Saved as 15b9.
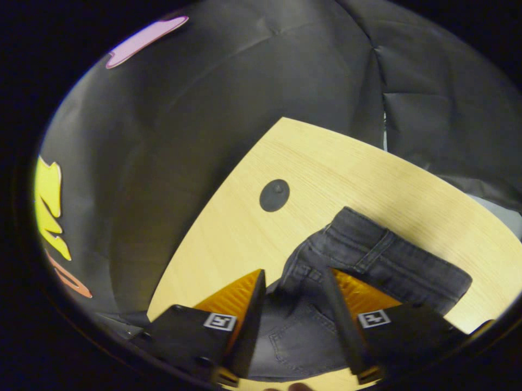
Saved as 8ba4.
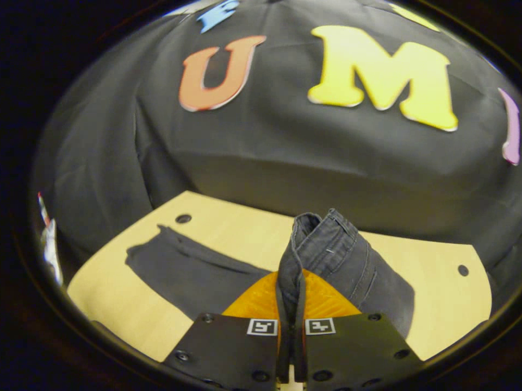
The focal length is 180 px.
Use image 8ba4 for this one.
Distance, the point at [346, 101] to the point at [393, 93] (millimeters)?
128 mm
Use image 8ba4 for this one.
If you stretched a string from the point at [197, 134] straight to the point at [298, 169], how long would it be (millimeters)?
381 mm
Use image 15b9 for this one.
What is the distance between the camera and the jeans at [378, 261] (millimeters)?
119 mm
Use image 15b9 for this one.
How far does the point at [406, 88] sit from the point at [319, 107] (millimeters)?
348 mm
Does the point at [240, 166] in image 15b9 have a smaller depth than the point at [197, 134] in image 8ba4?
Yes
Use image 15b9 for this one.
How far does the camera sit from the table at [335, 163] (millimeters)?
225 mm
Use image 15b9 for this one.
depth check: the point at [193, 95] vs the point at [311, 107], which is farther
The point at [311, 107]
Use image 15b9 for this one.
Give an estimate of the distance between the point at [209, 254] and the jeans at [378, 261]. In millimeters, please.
294 mm
